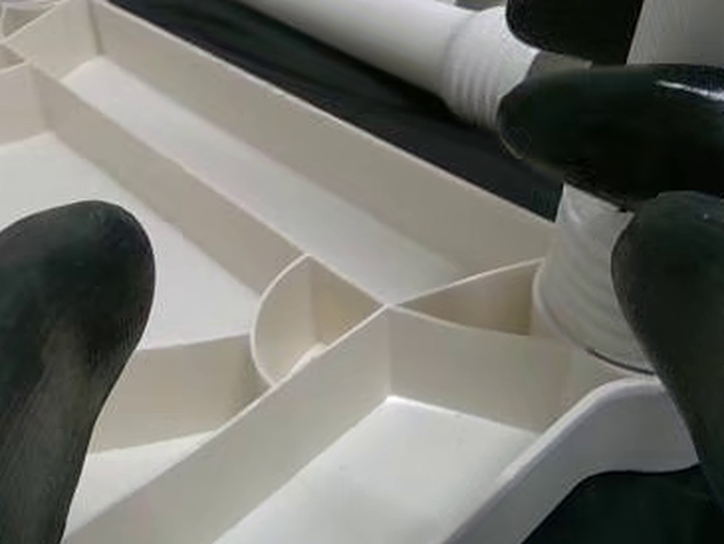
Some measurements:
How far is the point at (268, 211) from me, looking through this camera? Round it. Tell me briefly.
That's 0.29 meters.
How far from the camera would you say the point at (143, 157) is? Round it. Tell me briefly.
Around 0.30 meters.
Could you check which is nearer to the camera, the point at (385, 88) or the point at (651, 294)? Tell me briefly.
I'd say the point at (651, 294).
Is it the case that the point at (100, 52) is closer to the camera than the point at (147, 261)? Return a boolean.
False
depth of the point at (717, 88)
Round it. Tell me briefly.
Close to 0.14 meters.
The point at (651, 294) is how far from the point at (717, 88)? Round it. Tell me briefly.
I get 0.06 meters.
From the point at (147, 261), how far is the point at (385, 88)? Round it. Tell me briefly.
Estimated: 0.27 meters.
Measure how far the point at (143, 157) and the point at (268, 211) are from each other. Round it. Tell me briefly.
Approximately 0.06 meters.
